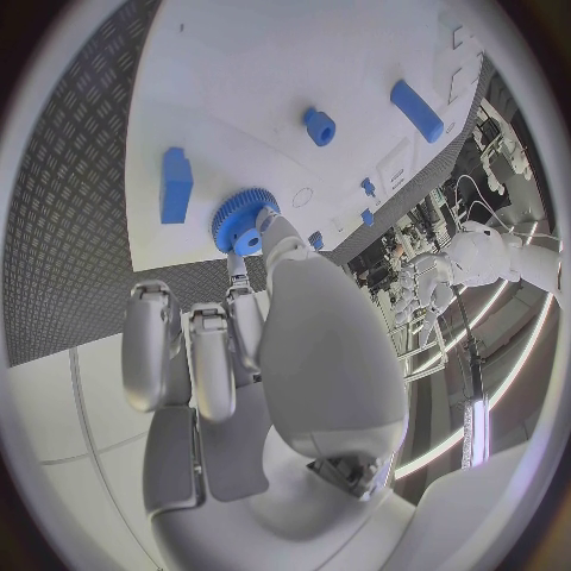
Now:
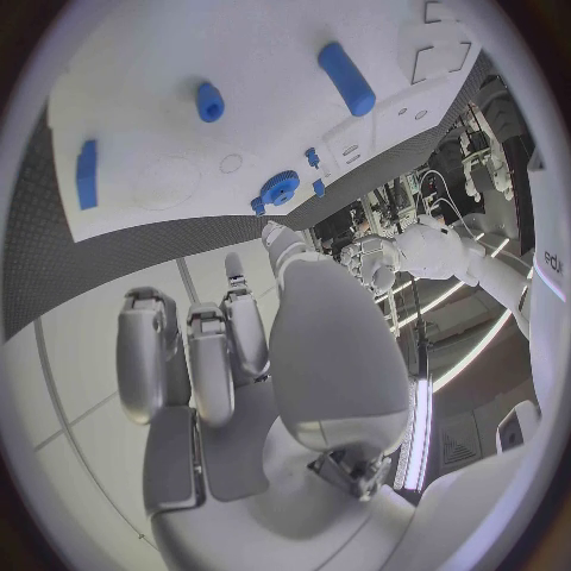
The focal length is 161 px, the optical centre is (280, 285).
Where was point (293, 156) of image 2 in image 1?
[351, 188]
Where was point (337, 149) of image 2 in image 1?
[387, 176]
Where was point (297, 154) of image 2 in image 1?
[355, 185]
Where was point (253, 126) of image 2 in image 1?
[328, 159]
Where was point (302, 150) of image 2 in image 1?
[359, 181]
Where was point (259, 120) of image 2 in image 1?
[334, 153]
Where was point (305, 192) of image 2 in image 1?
[354, 223]
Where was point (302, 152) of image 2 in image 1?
[359, 184]
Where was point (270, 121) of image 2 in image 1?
[341, 154]
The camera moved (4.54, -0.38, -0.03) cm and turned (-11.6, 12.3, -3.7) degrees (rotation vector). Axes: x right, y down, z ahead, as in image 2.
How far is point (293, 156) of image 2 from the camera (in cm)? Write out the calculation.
Match in image 1: (351, 188)
Lens distortion: too large to triangulate
Depth ≈ 17.4 cm
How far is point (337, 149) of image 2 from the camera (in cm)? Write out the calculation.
Match in image 1: (387, 176)
Lens distortion: too large to triangulate
Depth ≈ 17.9 cm
